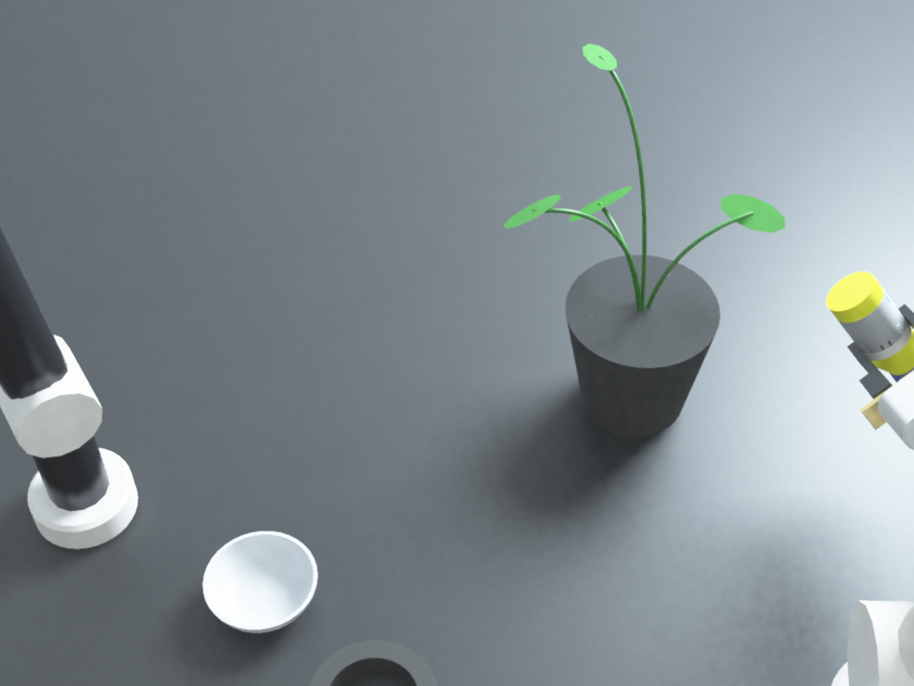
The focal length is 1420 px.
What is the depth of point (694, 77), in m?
1.729
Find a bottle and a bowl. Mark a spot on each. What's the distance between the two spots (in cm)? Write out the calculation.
Bottle: pixel (874, 322), depth ~ 119.9 cm
Bowl: pixel (260, 581), depth ~ 126.1 cm
Gap in the image plane ~ 57.6 cm
Depth gap = 126.1 - 119.9 = 6.2 cm
Distance = sqrt(gap in the image plane**2 + depth gap**2) = sqrt(57.6**2 + 6.2**2) = 57.9 cm
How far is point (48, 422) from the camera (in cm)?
116.5
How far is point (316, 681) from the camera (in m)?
1.173
